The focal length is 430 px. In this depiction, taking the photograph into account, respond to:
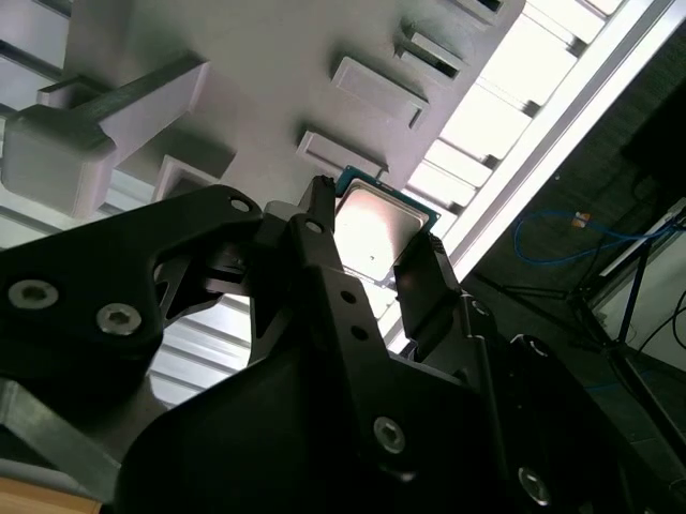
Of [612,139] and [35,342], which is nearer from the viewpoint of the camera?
[35,342]

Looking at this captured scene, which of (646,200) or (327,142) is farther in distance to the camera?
(646,200)

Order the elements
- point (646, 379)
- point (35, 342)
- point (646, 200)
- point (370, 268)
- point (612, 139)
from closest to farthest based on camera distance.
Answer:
point (35, 342)
point (370, 268)
point (612, 139)
point (646, 200)
point (646, 379)

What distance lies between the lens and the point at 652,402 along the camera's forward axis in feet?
3.10

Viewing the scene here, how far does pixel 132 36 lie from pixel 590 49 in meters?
0.26

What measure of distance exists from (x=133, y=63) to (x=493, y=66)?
0.21 m

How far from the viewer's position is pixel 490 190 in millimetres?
294

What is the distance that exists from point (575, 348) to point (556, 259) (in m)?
0.41

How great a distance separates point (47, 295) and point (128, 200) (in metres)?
0.27

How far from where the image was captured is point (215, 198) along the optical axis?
0.11 metres

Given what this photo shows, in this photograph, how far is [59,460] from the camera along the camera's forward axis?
0.06 meters

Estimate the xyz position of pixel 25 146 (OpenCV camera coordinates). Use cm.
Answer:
(-9.8, -3.4, 13.0)

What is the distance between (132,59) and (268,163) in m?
0.10

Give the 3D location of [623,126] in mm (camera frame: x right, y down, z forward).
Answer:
(740, -336, 1103)

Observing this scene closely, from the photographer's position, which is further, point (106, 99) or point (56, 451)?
point (106, 99)

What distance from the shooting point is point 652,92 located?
3.443 feet

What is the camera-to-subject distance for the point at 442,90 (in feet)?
0.82

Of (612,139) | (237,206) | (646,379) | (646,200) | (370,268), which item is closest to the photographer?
(237,206)

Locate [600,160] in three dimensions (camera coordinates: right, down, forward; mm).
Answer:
(713, -261, 1158)

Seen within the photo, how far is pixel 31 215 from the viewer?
313 mm

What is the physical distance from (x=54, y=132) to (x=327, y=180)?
0.284 ft

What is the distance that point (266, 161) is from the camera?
0.28m

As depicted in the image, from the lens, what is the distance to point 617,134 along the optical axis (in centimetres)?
111.5
